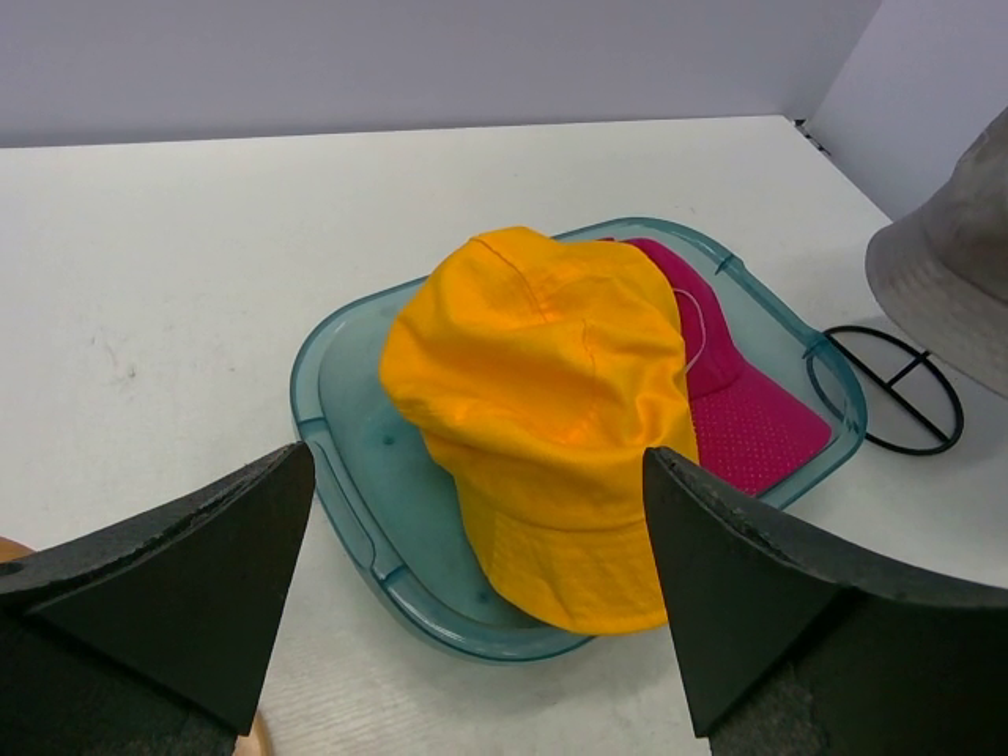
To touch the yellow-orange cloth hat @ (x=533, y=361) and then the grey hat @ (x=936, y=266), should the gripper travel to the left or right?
right
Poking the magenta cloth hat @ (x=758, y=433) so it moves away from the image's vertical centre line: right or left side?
left
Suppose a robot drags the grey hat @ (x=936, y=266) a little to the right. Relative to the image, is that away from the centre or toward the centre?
away from the centre
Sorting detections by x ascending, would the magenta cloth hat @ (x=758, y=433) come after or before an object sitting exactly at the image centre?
after
